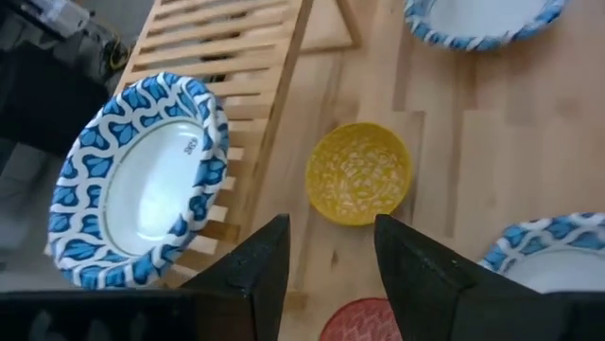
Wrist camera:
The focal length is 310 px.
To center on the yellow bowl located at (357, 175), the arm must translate right.
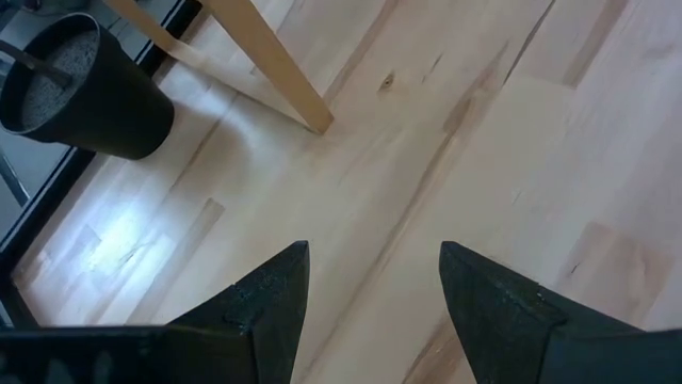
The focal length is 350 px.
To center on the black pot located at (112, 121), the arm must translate left.
